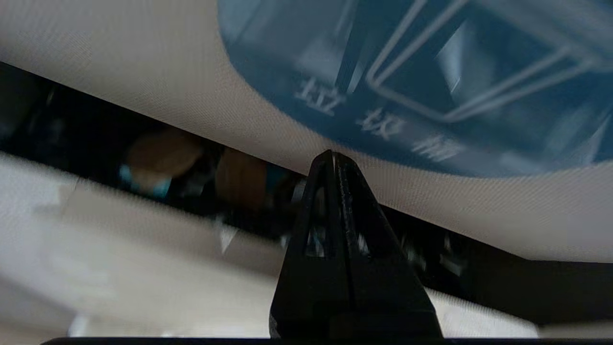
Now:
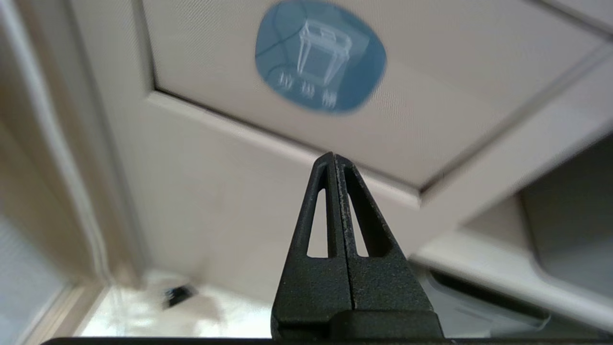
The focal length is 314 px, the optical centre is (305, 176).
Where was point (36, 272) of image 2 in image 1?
out of view
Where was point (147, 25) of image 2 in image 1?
out of view
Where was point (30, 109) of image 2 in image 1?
out of view
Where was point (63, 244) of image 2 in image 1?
out of view
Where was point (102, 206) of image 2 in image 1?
out of view
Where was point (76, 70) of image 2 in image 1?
out of view
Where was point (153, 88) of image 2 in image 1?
out of view
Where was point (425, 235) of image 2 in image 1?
out of view
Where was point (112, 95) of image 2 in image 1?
out of view
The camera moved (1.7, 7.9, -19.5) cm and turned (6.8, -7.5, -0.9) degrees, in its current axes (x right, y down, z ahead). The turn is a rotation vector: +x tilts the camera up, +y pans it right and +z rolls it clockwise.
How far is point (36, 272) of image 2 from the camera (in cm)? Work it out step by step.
Match in image 1: out of view, so can't triangulate
Estimated depth ~ 43.2 cm
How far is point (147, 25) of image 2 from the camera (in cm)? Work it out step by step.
Match in image 1: out of view, so can't triangulate
Estimated depth ~ 23.3 cm
